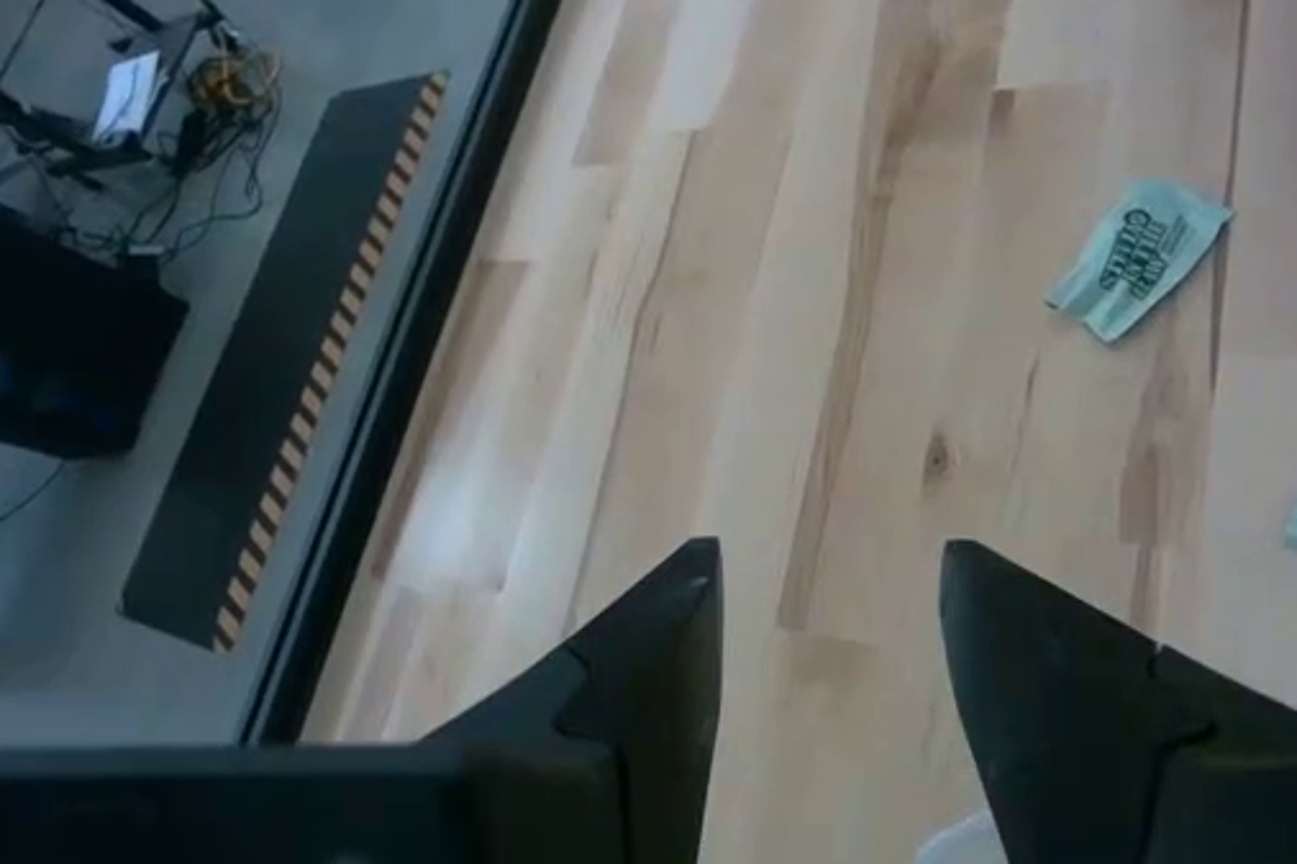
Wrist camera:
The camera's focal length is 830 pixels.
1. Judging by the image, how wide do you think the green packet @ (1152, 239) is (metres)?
roughly 0.031 m
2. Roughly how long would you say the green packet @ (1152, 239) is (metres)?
0.059 m end to end.
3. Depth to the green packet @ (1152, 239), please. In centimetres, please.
Roughly 27.3 cm from the viewpoint.
